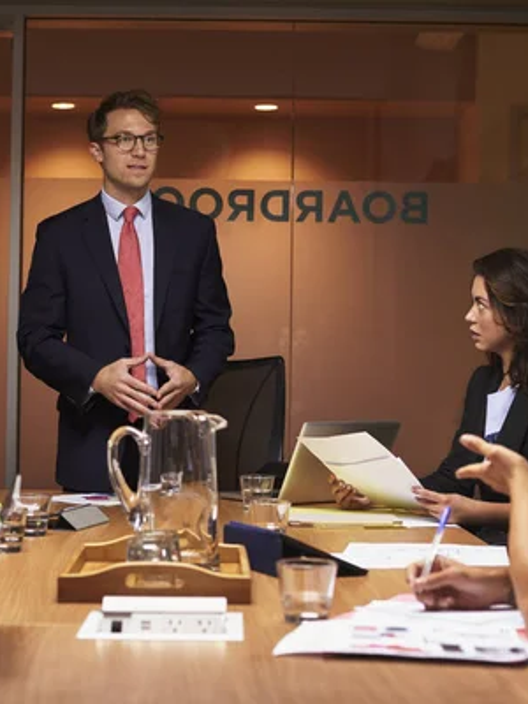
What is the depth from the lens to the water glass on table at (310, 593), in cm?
182.5
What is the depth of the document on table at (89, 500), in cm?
332.5
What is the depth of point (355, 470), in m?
3.07
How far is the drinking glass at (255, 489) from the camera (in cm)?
287.5
